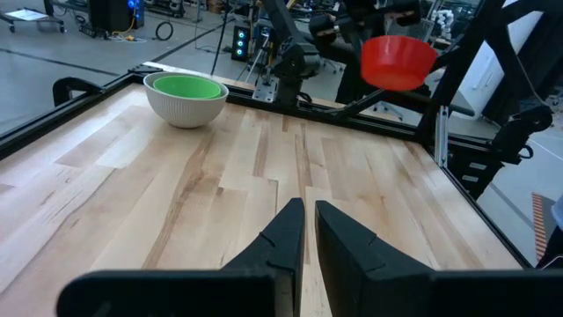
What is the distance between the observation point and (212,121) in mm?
580

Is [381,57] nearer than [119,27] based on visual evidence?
Yes

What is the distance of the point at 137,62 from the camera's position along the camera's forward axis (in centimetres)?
343.0

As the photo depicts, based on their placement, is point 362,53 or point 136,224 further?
point 362,53

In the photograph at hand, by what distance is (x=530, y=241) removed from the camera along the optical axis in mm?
1970

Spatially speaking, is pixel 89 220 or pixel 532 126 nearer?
pixel 89 220

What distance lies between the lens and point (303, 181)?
47.1 cm

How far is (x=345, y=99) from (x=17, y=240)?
3.110 feet

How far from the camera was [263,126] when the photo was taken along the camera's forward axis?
616mm

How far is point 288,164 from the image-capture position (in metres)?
0.507

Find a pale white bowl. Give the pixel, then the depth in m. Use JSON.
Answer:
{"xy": [180, 107], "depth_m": 0.476}

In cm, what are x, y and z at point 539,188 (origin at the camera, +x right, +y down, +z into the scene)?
(249.4, 26.6, 274.8)

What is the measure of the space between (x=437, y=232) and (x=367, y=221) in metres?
0.114

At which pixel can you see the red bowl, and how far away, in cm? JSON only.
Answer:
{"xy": [399, 61], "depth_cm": 41.8}

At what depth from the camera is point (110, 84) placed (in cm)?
59.7

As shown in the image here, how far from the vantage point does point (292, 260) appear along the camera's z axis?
0.062 meters

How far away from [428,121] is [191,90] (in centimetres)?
57.0

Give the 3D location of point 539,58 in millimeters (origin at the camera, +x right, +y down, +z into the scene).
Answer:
(2670, -1075, 2945)

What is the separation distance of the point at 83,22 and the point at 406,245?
5.133 metres
